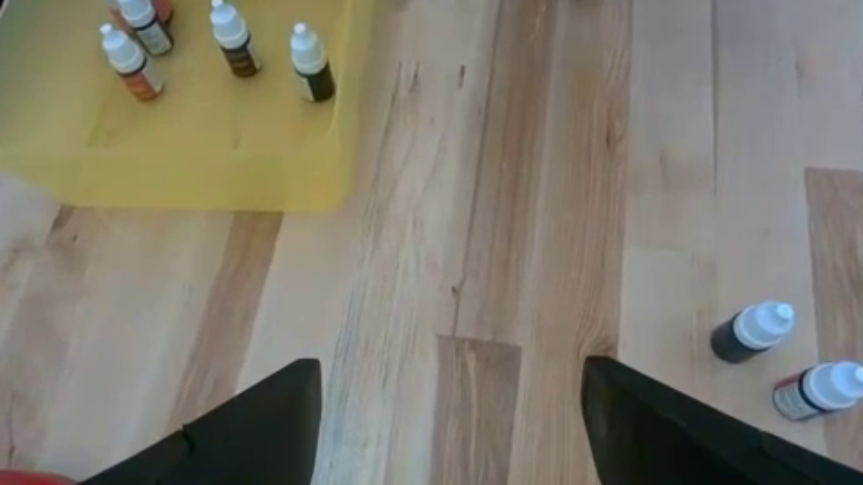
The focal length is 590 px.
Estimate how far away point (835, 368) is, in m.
0.219
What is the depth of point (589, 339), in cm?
27.2
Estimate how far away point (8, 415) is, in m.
0.284
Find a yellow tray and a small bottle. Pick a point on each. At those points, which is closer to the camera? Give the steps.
Yellow tray: at (132, 164), depth ~ 27.3 cm
Small bottle: at (822, 390), depth ~ 22.4 cm
Comparison: 22.4 < 27.3
Answer: small bottle
